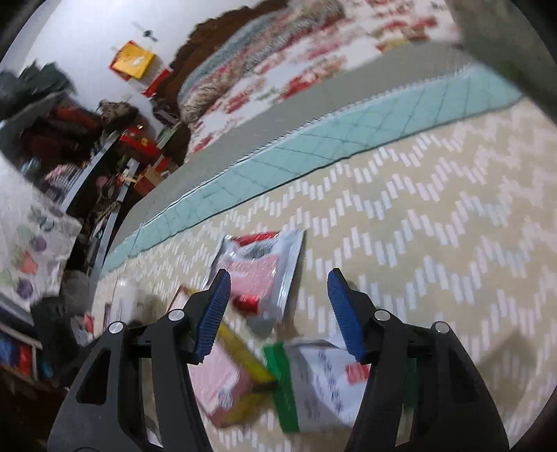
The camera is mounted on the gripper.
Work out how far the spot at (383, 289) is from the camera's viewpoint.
Somewhere near 112 mm.

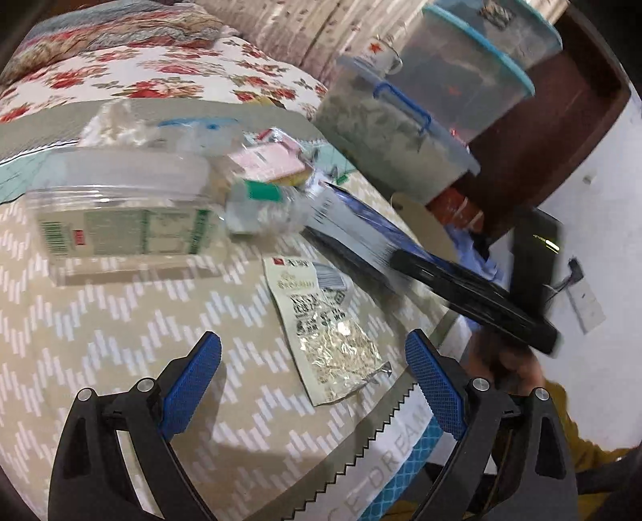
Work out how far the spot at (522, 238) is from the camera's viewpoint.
Somewhere near 159 mm.

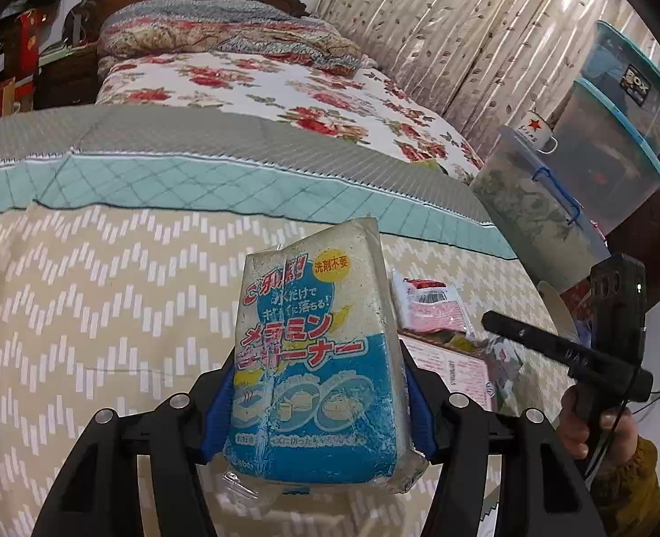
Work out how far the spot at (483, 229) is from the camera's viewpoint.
Somewhere near 457 mm.

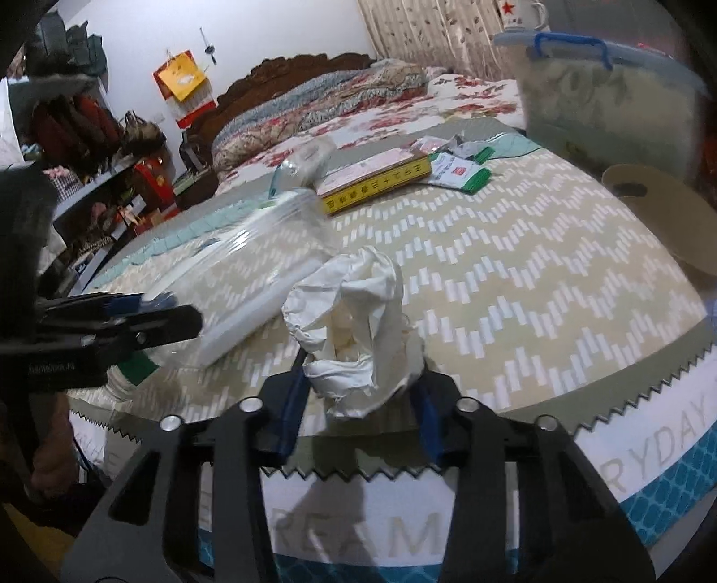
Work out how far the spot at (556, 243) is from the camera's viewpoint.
Somewhere near 154 mm.

